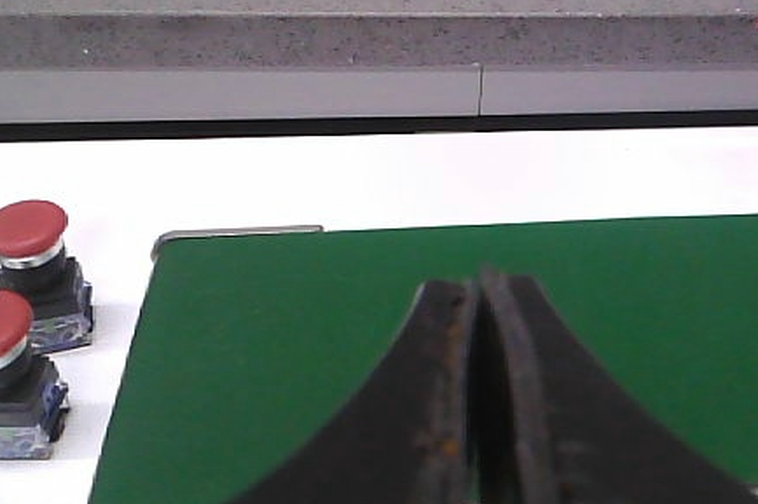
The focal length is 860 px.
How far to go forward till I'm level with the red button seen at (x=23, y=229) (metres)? ~0.272 m.
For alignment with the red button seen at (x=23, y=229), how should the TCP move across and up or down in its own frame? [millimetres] 206 mm to the left, 110 mm down.
